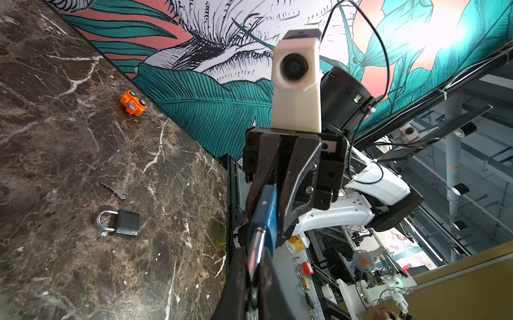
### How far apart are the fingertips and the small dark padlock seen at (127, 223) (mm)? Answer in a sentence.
From the fingertips, the distance to the small dark padlock seen at (127, 223) comes to 228 millimeters.

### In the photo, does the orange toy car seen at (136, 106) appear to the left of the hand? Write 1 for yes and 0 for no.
1

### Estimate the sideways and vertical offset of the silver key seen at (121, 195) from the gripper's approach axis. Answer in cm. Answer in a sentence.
The in-plane displacement from the gripper axis to the silver key seen at (121, 195) amounts to 19 centimeters left and 8 centimeters down.

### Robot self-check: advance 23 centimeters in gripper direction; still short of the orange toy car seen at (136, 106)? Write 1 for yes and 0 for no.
1

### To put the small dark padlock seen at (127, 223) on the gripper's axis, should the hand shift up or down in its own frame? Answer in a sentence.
For pointing at the small dark padlock seen at (127, 223), the required vertical shift in gripper coordinates is down.

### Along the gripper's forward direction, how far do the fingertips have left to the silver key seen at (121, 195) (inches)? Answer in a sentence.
Only counting the approach direction, the silver key seen at (121, 195) is forward of the fingertip plane by 6 inches.

